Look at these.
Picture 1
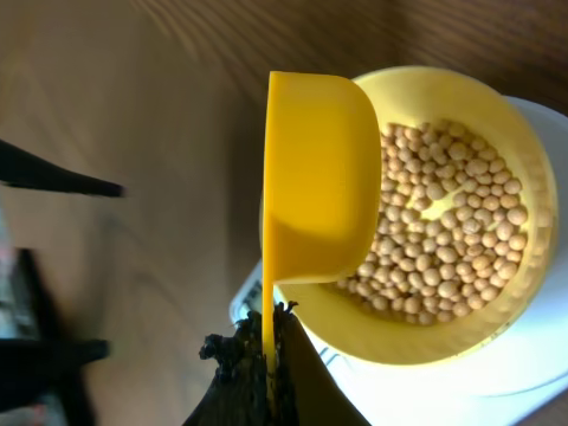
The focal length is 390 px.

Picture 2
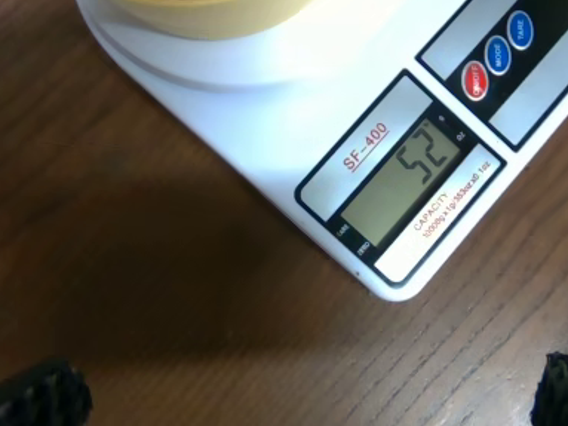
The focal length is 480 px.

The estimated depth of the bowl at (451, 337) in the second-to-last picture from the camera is 15.6 centimeters.
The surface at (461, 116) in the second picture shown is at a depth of 18.6 centimeters.
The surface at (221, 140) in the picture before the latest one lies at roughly 33.5 centimeters from the camera.
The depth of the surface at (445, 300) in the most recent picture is 19.2 centimeters.
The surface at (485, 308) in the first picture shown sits 16.2 centimeters from the camera.
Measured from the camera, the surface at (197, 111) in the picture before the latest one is 35.9 centimeters away.
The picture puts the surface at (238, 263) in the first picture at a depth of 30.9 centimeters.
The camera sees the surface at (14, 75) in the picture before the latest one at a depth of 69.6 centimeters.
